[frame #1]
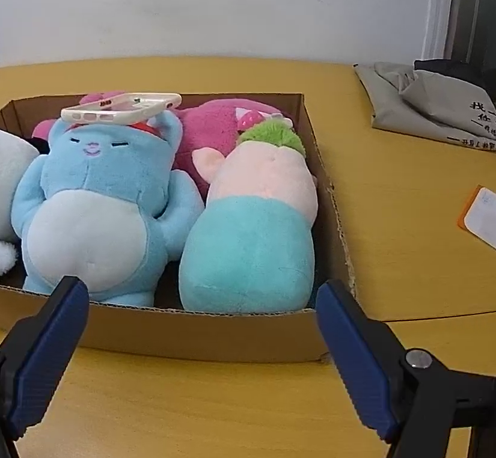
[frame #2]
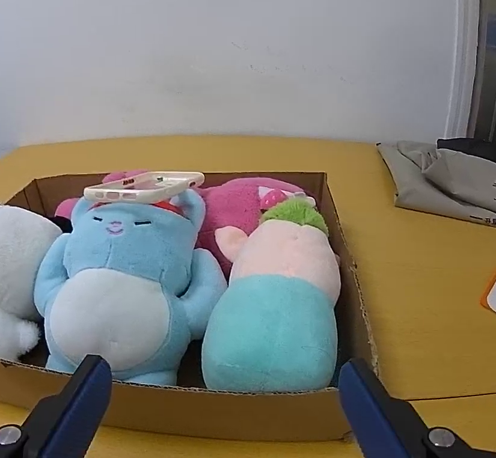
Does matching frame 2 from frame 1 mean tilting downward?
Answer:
no
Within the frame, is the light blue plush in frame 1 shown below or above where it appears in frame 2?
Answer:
above
